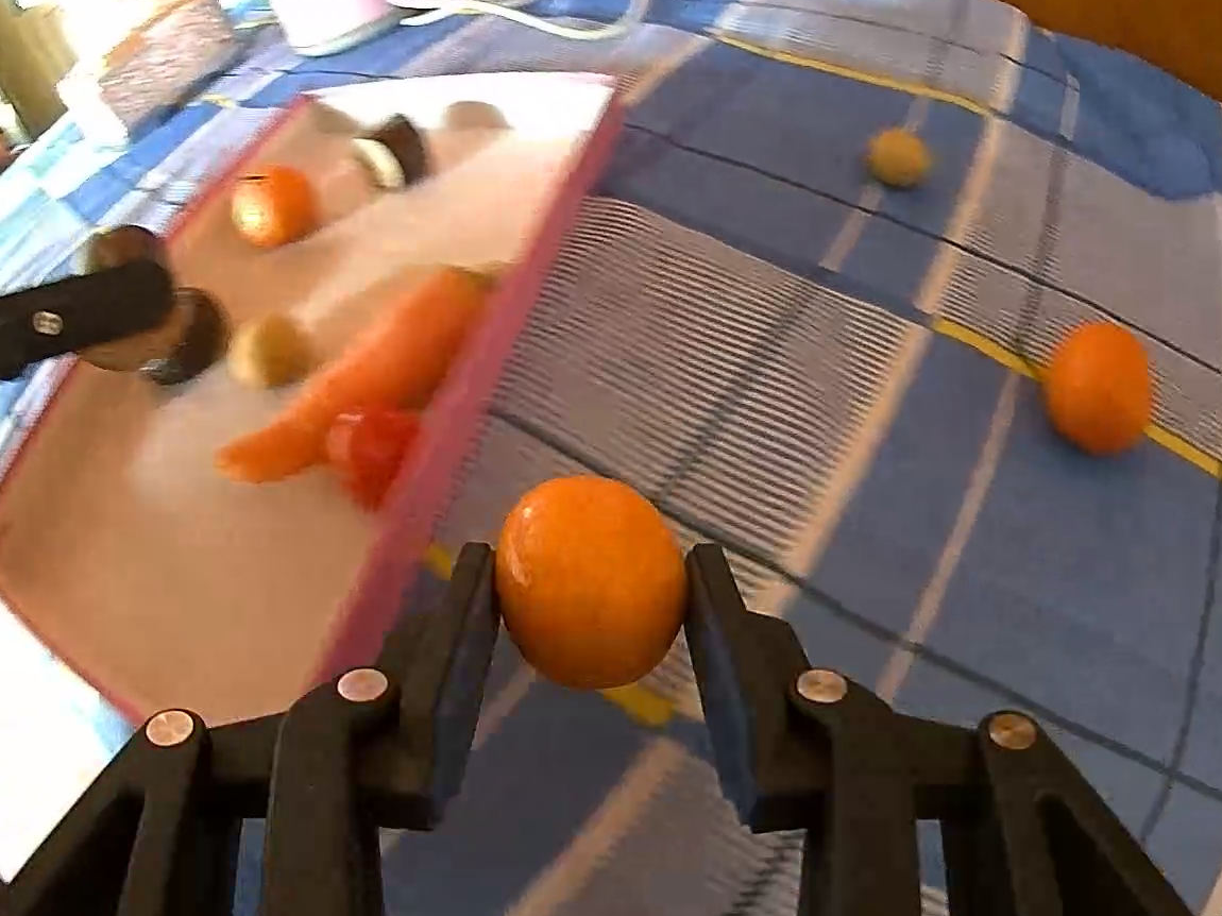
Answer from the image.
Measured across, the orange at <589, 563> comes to 3.3 cm.
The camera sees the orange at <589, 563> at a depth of 10.5 cm.
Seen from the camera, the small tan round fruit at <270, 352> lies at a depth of 21.2 cm.
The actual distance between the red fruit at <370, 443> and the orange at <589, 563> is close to 9.2 cm.
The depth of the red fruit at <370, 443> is 17.3 cm.
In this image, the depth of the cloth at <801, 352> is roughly 20.2 cm.
